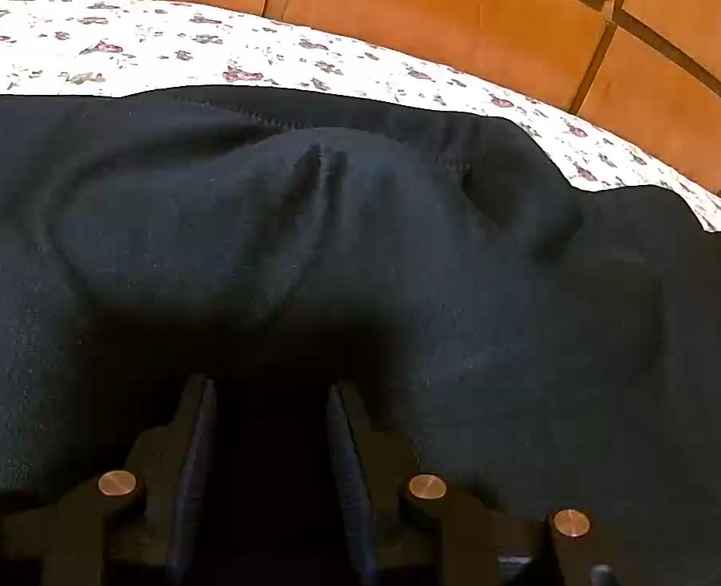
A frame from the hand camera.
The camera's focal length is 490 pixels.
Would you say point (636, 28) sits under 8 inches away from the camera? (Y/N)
N

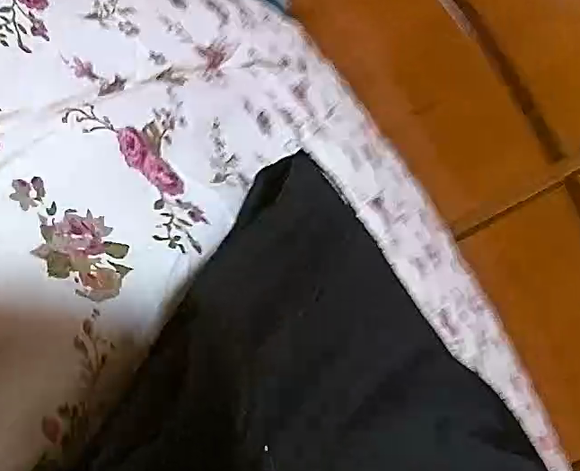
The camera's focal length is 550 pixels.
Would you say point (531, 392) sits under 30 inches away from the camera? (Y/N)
Y

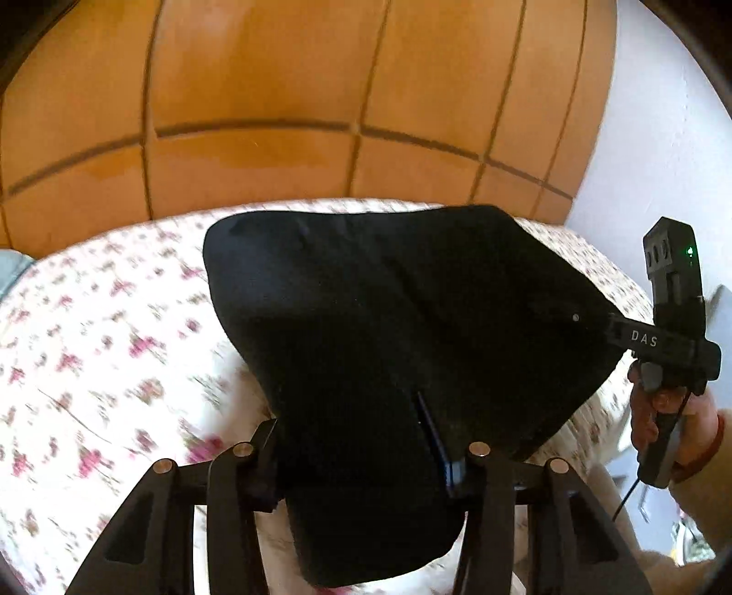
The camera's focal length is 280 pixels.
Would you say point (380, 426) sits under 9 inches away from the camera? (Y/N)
Y

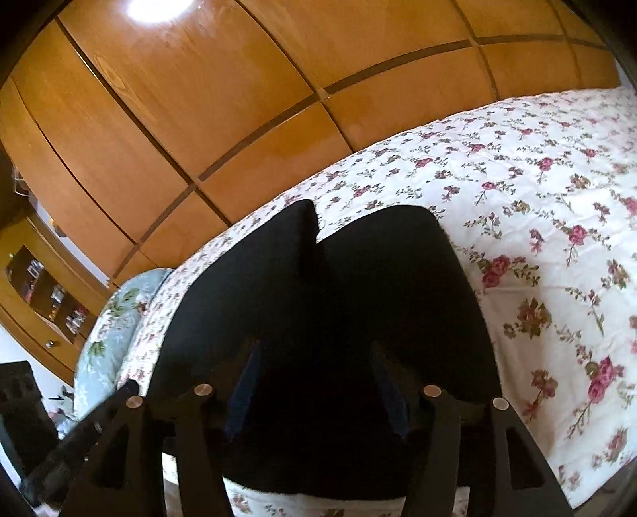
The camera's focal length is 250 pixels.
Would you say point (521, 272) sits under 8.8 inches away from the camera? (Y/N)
Y

